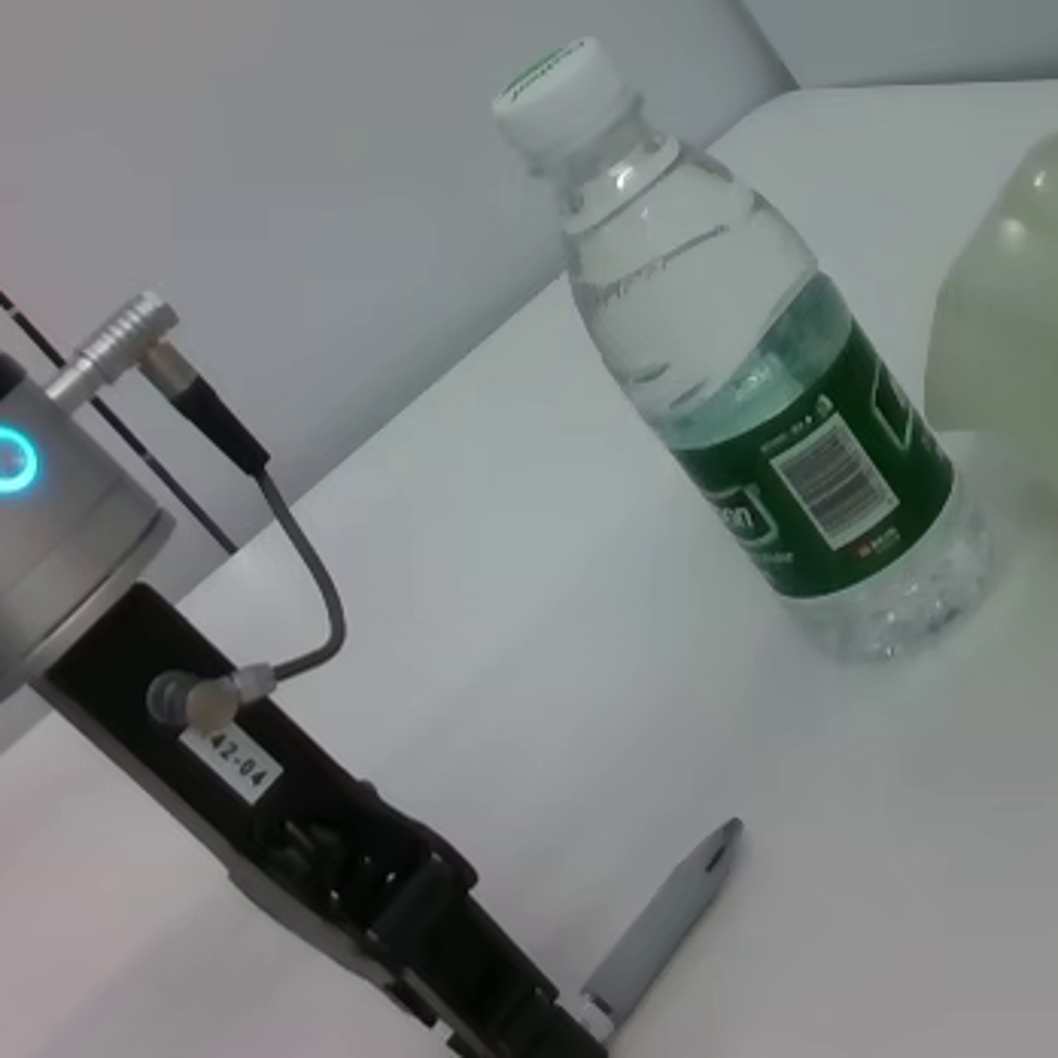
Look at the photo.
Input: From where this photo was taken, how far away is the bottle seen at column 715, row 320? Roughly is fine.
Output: 44 cm.
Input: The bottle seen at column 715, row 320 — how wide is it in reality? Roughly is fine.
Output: 6 cm
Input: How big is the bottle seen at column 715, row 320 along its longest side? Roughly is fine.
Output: It measures roughly 18 cm.
